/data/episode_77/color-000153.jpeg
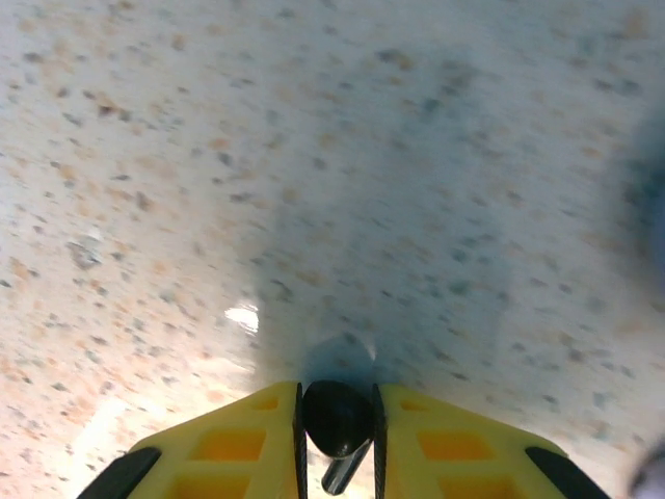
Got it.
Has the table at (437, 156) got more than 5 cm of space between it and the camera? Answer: yep
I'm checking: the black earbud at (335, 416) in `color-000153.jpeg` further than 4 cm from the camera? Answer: yep
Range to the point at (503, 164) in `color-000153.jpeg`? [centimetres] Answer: 7.5
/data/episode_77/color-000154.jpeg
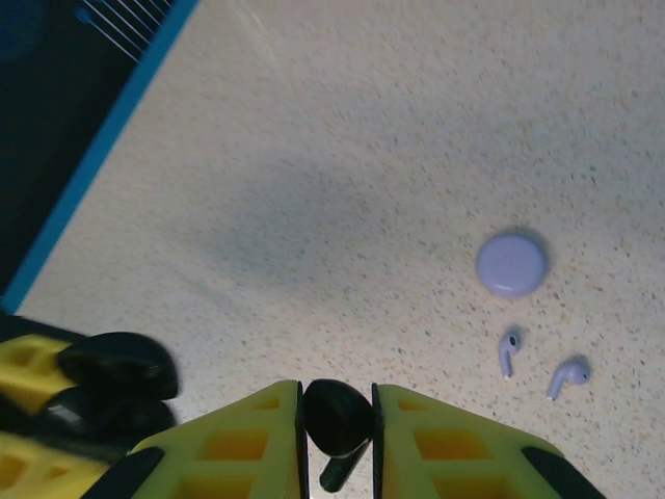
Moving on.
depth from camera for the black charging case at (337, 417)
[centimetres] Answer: 8.4
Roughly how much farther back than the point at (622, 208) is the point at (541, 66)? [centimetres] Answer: 6.2
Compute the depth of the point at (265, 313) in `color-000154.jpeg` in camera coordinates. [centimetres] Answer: 39.6
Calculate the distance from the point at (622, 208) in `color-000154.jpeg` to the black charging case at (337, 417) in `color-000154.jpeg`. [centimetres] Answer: 30.6
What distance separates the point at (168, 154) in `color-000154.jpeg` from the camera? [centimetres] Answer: 54.0
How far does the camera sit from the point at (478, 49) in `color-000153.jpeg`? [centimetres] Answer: 6.9
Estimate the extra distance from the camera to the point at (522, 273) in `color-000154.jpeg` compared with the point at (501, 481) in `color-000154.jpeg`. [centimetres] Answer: 23.7
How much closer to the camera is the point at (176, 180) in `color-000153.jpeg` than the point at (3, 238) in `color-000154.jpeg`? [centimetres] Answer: 51.4
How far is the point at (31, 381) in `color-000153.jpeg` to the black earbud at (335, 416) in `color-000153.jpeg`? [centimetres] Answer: 8.3
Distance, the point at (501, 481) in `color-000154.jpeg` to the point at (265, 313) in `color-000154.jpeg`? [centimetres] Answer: 35.3
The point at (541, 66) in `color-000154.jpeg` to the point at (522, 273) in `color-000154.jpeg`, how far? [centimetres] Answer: 19.8
